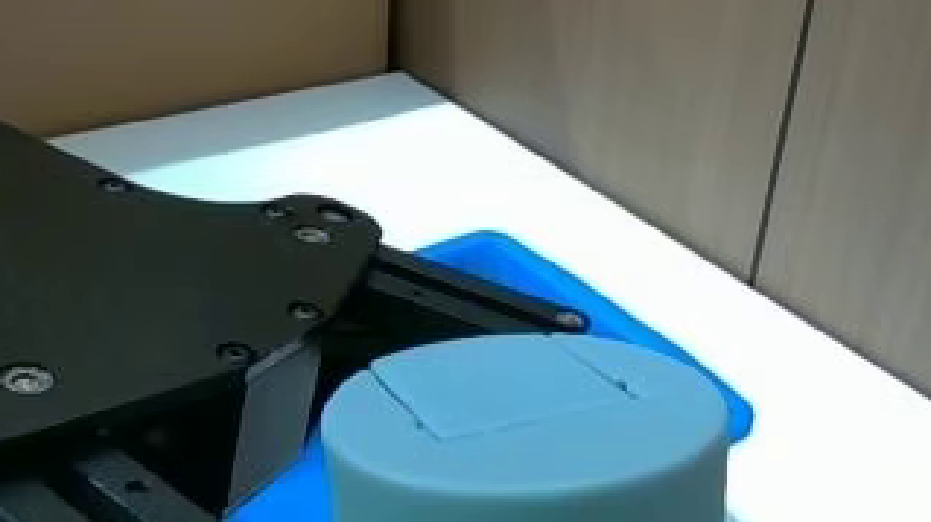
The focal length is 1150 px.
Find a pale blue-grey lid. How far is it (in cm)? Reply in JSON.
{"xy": [523, 479], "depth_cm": 11.3}
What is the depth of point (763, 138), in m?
0.636
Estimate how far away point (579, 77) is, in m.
0.743
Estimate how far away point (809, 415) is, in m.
0.573
